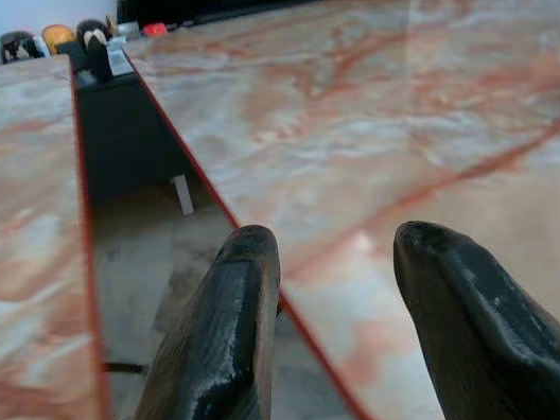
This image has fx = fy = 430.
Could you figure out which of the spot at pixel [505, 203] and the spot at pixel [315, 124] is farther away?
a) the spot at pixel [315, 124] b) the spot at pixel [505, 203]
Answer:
a) the spot at pixel [315, 124]
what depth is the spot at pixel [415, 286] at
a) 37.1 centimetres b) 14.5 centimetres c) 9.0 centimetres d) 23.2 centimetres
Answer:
c) 9.0 centimetres
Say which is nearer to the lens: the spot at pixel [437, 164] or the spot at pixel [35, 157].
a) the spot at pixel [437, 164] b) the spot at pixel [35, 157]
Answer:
a) the spot at pixel [437, 164]
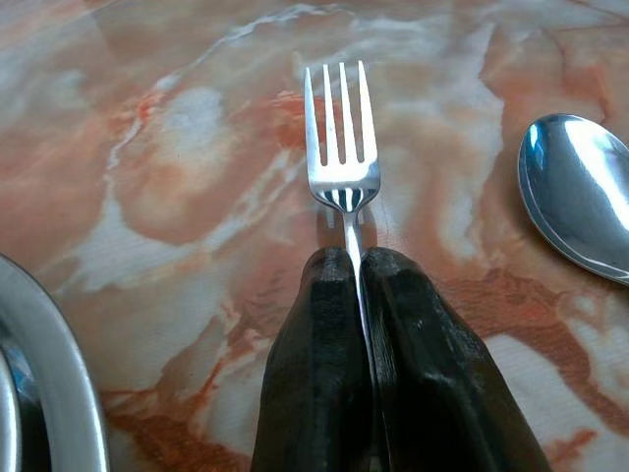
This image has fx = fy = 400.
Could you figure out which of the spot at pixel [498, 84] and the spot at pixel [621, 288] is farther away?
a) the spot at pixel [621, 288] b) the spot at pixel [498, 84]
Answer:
b) the spot at pixel [498, 84]
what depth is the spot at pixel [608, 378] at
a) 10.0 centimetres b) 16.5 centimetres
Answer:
a) 10.0 centimetres
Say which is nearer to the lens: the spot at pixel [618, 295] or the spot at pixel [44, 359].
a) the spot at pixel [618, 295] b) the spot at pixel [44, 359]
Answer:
b) the spot at pixel [44, 359]
